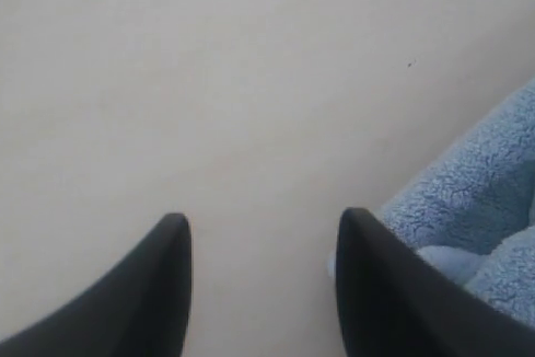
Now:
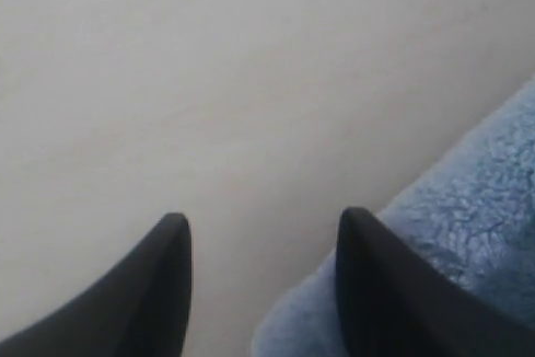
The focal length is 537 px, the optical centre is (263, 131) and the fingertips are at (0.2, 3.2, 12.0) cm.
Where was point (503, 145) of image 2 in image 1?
[472, 143]
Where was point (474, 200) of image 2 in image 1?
[456, 172]
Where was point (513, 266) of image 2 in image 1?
[479, 213]
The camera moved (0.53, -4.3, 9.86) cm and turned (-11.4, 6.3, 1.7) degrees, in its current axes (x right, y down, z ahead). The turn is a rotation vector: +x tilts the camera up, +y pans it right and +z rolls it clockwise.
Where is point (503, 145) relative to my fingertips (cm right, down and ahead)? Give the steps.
Same point in image 1: (472, 143)
Lens distortion: small
Without the rotation = (472, 143) rotated by (11.4, -6.3, -1.7) degrees = (408, 31)
Disparity in y = 31 - 145 = -114 px
Pixels from centre = 31 - 131 = -100 px
Depth = (focal length * move down - pixels from centre * move ahead) / disparity = (537 * (-4.3) - (-100) * 9.86) / (-114) = (-2309.1 - (-986)) / (-114) = -1323.1 / (-114) = 11.6 cm
Right of the camera = (x - centre x) * depth / focal length = (503 - 263) * 11.6 / 537 = 5.2 cm
Down from the camera = (y - centre y) * depth / focal length = (145 - 131) * 11.6 / 537 = 0.3 cm
From the fingertips = (right, down, depth) - fingertips = (5.2, 0.3, 11.6) - (0.2, 3.2, 12.0) = (5.0, -2.9, -0.4) cm
Would the fingertips close on that exact spot? no
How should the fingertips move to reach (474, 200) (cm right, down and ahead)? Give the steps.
Same point in image 1: (456, 172)
Lens distortion: small
Without the rotation = (456, 172) rotated by (11.4, -6.3, -1.7) degrees = (392, 60)
Disparity in y = 60 - 200 = -140 px
Pixels from centre = 60 - 131 = -71 px
Depth = (focal length * move down - pixels from centre * move ahead) / disparity = (537 * (-4.3) - (-71) * 9.86) / (-140) = (-2309.1 - (-700.06)) / (-140) = -1609.04 / (-140) = 11.5 cm
Right of the camera = (x - centre x) * depth / focal length = (474 - 263) * 11.5 / 537 = 4.5 cm
Down from the camera = (y - centre y) * depth / focal length = (200 - 131) * 11.5 / 537 = 1.5 cm
From the fingertips = (right, down, depth) - fingertips = (4.5, 1.5, 11.5) - (0.2, 3.2, 12.0) = (4.3, -1.7, -0.5) cm
Would the fingertips close on that exact spot? maybe
